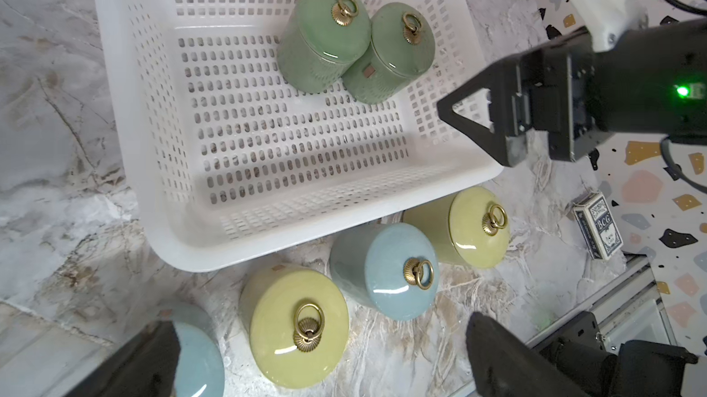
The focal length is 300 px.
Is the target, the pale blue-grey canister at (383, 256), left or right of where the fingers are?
Right, I think.
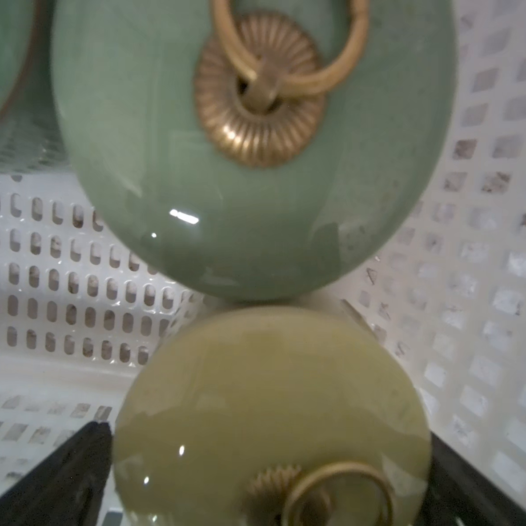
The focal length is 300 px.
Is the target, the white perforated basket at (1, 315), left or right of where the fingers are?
Left, I think.
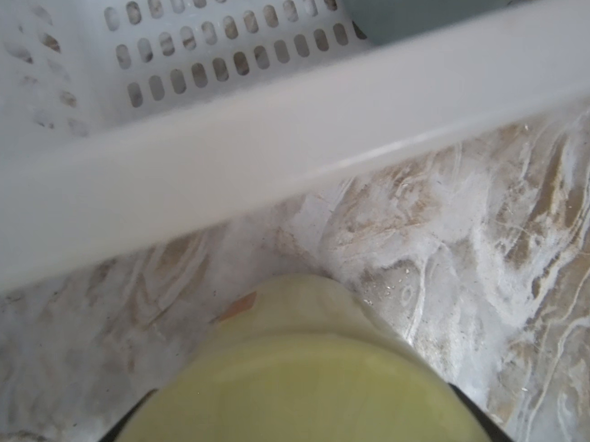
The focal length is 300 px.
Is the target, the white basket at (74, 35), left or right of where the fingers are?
Left, I think.
